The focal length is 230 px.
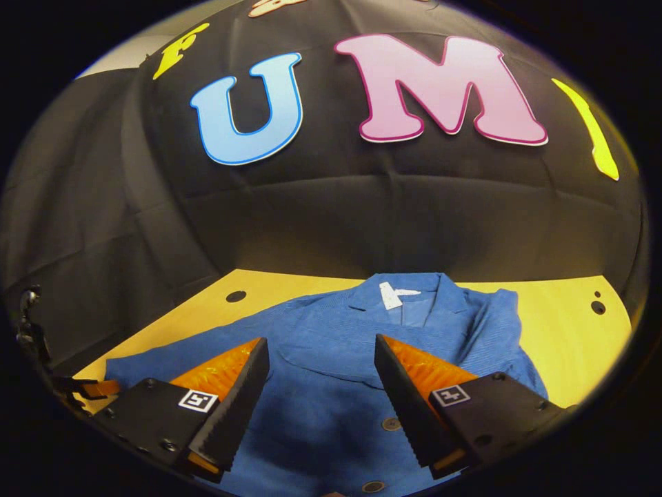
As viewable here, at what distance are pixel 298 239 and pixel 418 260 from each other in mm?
281

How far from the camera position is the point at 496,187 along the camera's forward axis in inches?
11.80

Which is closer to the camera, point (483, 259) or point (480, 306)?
point (480, 306)

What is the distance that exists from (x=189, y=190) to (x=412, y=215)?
1.956 feet

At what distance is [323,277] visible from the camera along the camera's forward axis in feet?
1.831

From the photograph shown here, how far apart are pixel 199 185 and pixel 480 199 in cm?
67.6

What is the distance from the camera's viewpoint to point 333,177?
1.348ft

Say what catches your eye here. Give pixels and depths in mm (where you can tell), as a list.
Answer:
- yellow wooden table (567, 331)
- black cloth wall (400, 207): 399 mm
- white label (390, 295): 428 mm

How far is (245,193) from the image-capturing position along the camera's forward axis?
1.623 ft

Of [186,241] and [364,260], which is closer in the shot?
[364,260]

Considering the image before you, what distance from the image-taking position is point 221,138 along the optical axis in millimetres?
423

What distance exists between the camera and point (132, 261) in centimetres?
55.4

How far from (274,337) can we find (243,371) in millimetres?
253

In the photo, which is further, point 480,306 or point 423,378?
point 480,306

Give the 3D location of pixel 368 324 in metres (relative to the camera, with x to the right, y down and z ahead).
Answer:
(0.063, 0.141, 0.341)

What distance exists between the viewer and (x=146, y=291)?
1.995ft

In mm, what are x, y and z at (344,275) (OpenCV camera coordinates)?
(33, 75, 533)

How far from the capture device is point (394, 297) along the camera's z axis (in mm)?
417
